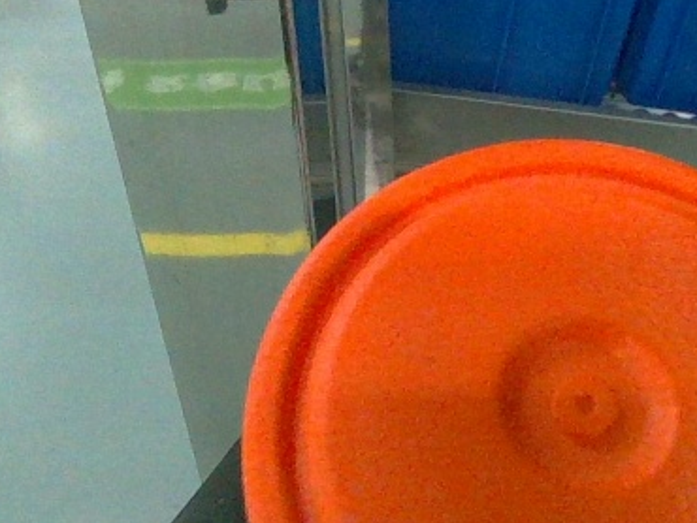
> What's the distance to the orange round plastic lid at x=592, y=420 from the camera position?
7 cm.
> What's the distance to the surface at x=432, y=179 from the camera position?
7 cm.
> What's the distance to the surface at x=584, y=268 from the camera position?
6 cm.
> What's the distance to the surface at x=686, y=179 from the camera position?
6 cm.
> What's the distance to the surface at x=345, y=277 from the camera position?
7 cm.
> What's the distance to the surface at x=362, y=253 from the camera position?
7 cm.
